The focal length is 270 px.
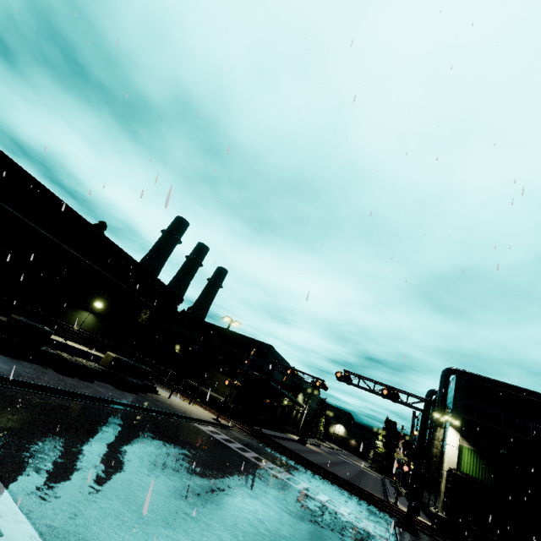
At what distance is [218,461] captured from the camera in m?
14.6

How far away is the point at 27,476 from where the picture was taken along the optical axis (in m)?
6.27

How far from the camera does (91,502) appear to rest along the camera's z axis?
6434mm

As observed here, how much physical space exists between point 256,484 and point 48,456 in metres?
10.1

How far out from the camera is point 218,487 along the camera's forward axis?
36.2ft

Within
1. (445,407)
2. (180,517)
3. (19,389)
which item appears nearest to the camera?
(180,517)

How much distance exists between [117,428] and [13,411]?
435 centimetres

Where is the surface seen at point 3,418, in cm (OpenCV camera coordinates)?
(-821, 454, 833)

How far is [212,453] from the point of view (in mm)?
15539

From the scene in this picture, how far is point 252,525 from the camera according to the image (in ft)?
30.2

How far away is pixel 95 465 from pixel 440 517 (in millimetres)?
28591

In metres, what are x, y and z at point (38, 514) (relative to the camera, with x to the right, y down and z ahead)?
(-4.58, 4.81, 5.34)

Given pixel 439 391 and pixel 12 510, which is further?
pixel 439 391

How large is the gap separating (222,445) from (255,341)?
23663mm

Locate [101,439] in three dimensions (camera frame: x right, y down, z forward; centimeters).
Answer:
(-638, 638, 1023)

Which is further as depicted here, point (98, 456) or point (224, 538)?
point (98, 456)

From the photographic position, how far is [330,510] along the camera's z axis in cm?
1554

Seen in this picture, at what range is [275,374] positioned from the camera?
45625 mm

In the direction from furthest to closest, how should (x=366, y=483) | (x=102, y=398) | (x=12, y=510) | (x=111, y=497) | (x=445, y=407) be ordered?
1. (x=366, y=483)
2. (x=445, y=407)
3. (x=102, y=398)
4. (x=111, y=497)
5. (x=12, y=510)

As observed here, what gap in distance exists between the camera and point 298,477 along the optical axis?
20.4m

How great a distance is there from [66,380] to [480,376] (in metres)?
40.1

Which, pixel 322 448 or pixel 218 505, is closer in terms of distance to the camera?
pixel 218 505

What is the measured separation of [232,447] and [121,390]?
8.85m
